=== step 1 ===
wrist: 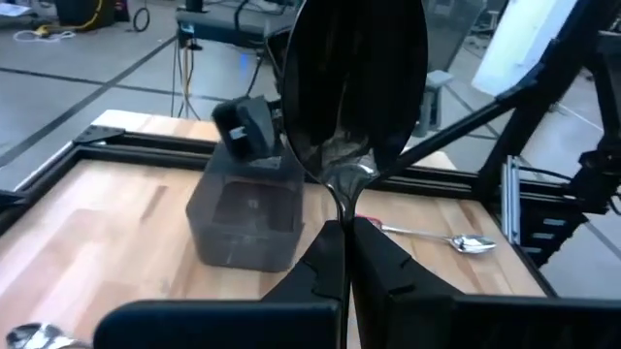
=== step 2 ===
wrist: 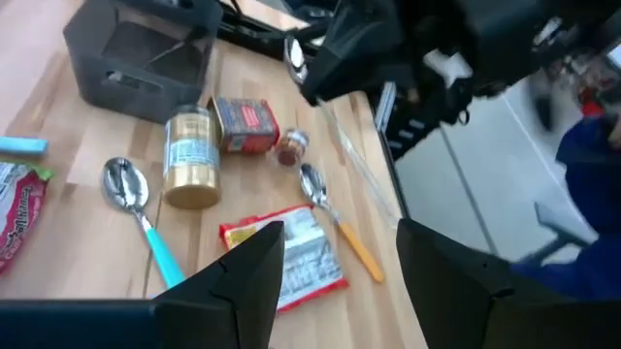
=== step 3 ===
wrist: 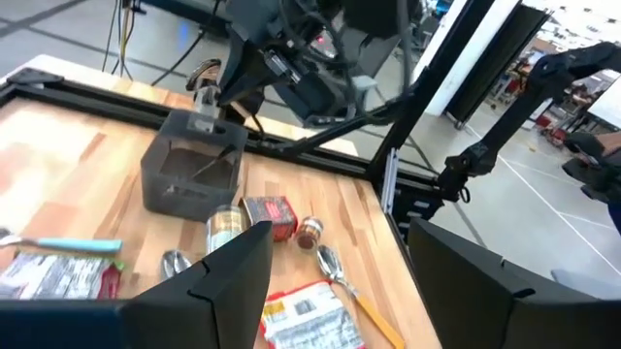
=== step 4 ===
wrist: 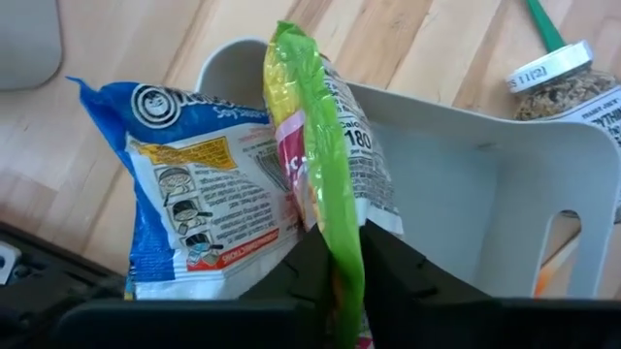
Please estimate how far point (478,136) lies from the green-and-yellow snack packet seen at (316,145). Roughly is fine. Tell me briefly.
Looks like 15 cm.
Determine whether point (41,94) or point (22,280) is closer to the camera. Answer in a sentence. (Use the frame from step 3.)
Point (22,280) is the nearer one.
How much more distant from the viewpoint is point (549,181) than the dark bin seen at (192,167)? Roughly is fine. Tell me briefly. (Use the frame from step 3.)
Estimated 382 cm.
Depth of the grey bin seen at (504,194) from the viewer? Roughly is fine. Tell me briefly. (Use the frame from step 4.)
21 cm, roughly.
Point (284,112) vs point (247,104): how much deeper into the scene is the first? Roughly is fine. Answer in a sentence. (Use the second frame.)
Depth difference is 10 cm.
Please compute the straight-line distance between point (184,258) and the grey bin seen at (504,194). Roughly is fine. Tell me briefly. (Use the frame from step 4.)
Looks like 21 cm.
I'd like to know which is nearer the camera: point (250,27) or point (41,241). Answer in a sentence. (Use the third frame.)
Point (250,27) is nearer the lens.
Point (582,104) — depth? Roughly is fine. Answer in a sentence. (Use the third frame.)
Its depth is about 531 cm.
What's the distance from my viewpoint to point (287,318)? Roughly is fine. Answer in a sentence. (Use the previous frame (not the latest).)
It's roughly 39 cm from the lens.
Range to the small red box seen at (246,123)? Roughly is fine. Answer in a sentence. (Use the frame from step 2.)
The camera is 40 cm from the small red box seen at (246,123).
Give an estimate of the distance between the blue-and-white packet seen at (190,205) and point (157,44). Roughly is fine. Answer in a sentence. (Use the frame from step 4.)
I'd say 17 cm.
